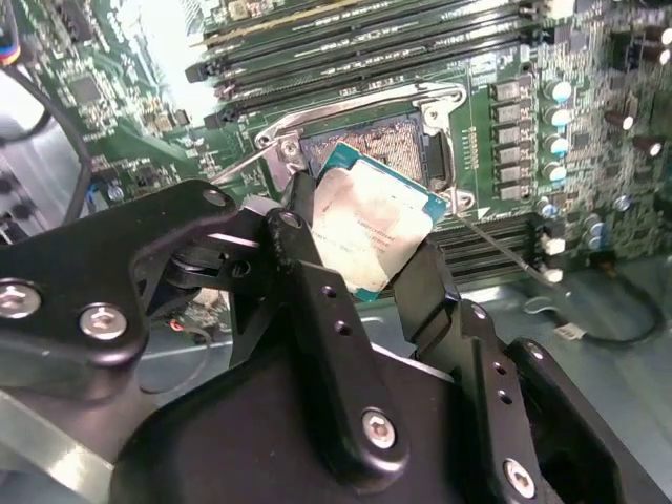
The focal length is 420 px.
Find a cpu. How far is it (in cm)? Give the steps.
Position in the image: (365, 232)
Edge pixels: (317, 182), (411, 257)
Size in the image = √((411 - 317)² + (257 - 182)²) = 120 px
Actual size ≈ 4.5 cm
Distance = focal length × actual size / size in the image = 420 × 4.5 / 120 = 15.8 cm
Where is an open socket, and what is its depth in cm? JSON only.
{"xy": [378, 142], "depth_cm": 20.4}
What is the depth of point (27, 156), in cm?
22.7
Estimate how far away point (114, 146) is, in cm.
21.0
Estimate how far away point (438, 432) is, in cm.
7.9
